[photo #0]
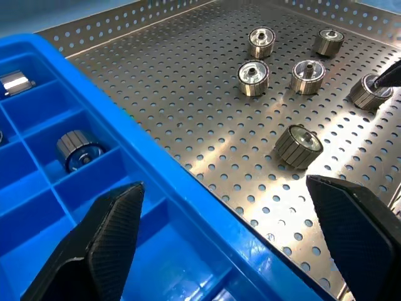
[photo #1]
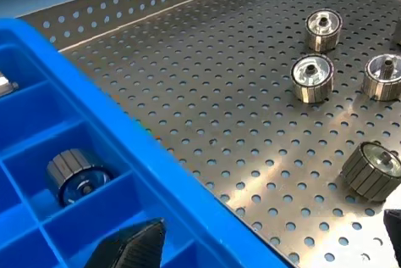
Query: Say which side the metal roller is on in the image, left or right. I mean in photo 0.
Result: right
